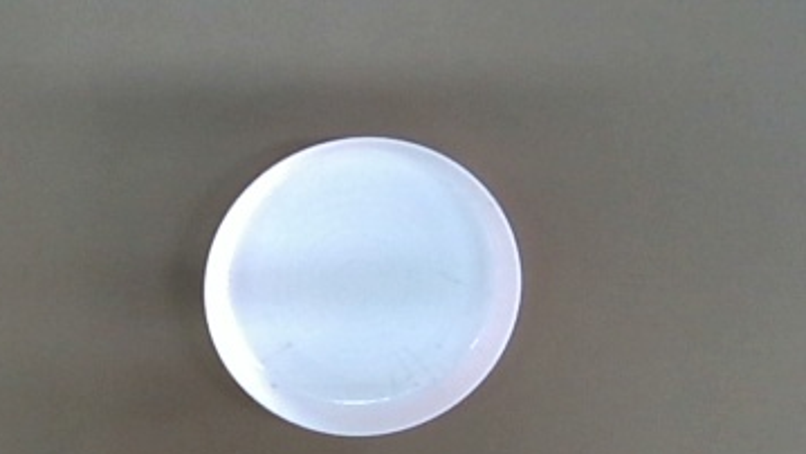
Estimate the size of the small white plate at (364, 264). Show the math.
Real span ≈ 18.4 cm
Edge pixels: (205, 286), (519, 286)
Apparent span = 519 - 205 = 314 px
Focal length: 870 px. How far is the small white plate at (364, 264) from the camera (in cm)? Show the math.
Depth = focal length · real span / apparent span = 870 · 18.4 / 314 = 51.0 cm
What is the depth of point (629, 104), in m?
0.493
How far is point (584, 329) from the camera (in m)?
0.537
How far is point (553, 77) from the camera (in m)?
0.488
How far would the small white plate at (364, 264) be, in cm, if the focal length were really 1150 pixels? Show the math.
Depth = focal length · real span / apparent span = 1150 · 18.4 / 314 = 67.4 cm
